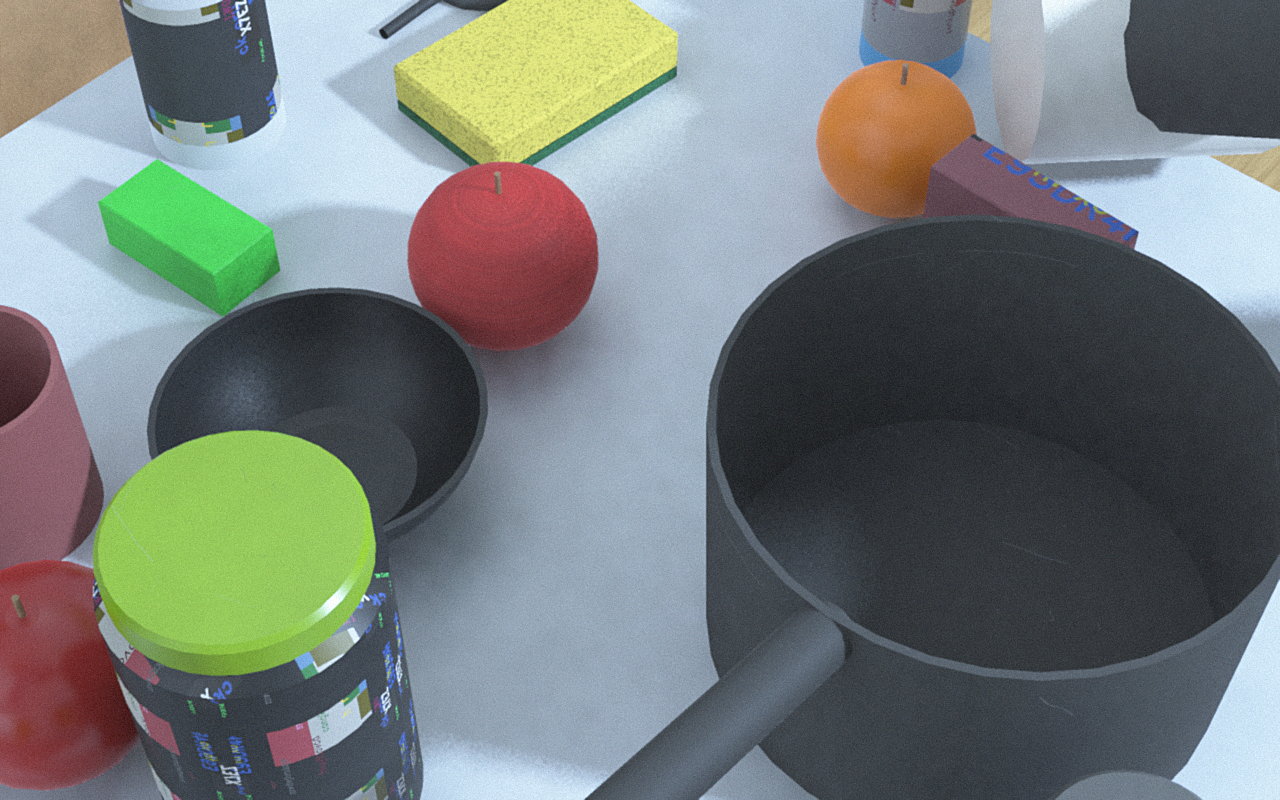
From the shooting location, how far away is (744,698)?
0.591 meters

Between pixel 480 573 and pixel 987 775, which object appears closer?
pixel 987 775

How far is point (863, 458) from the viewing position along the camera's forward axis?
0.801 m

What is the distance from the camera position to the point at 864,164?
2.800 feet

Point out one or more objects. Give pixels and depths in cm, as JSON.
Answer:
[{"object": "jar", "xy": [257, 625], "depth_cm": 57.1}, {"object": "bowl", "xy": [337, 392], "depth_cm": 81.8}]

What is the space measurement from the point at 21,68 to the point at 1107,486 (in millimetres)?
1542

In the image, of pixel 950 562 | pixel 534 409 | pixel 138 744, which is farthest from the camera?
pixel 534 409

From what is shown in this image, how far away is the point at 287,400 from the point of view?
0.814m

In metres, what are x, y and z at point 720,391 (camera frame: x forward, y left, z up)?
(0.687, -0.028, 0.003)

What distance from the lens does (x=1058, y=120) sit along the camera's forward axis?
82.5 centimetres

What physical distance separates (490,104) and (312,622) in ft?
1.263

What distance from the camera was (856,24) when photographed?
0.982 meters

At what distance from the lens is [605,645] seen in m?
0.749

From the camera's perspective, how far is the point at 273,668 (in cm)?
58.0

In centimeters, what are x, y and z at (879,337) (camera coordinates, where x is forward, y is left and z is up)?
(77.1, -9.2, 2.4)

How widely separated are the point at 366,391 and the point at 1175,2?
0.358m

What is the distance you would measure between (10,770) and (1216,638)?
396 millimetres

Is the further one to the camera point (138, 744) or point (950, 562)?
point (950, 562)
